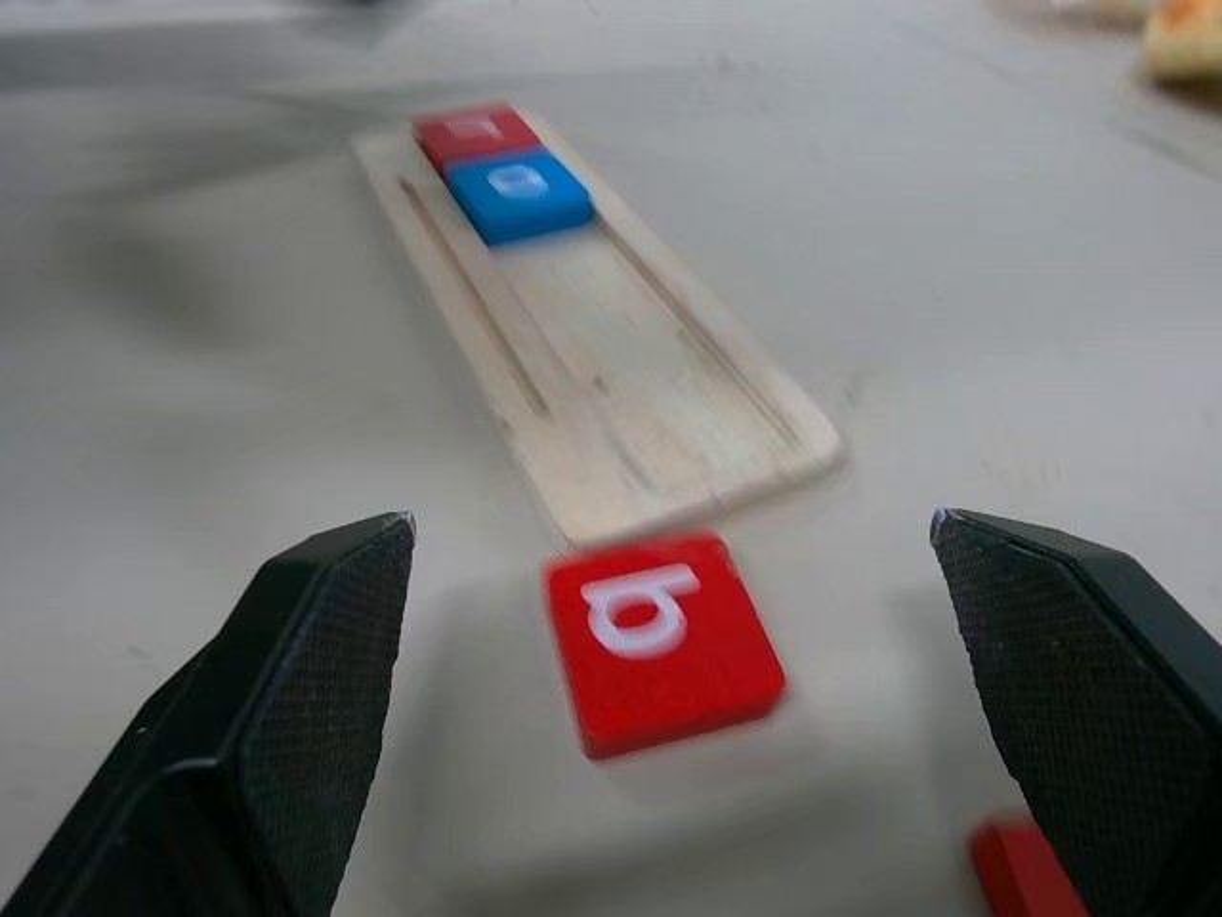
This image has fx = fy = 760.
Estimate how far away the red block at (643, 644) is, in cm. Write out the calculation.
True size ≈ 2.9 cm
Edges: (564, 664), (757, 616)
Size in the image = √((757 - 564)² + (664 - 616)²) = 199 px
Distance from the camera = focal length × true size / size in the image = 760 × 2.9 / 199 = 11.1 cm
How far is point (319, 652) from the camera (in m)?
0.07
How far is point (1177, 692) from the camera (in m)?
0.06
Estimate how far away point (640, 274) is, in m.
0.18
